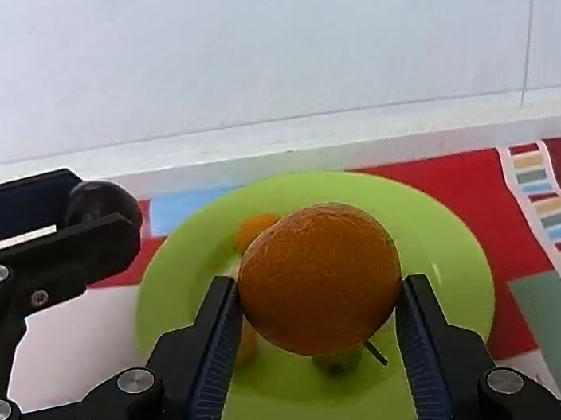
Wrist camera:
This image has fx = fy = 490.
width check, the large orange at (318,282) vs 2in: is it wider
no
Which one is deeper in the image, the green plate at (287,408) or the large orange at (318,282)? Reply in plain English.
My answer is the green plate.
